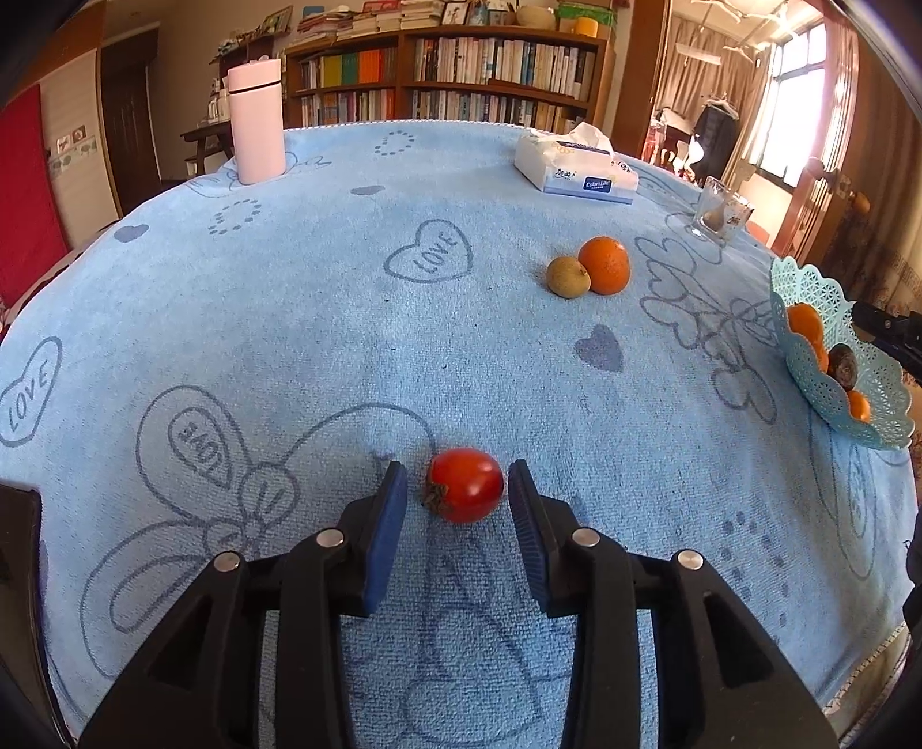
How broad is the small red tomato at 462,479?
approx. 26 mm
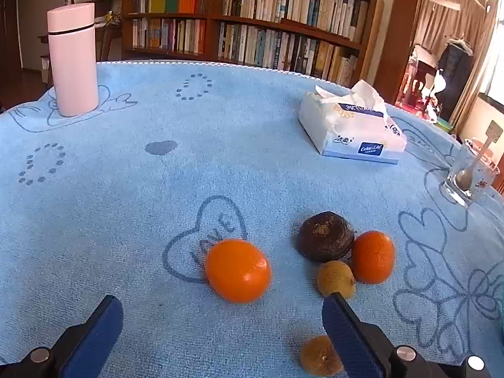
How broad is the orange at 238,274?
approx. 42 mm
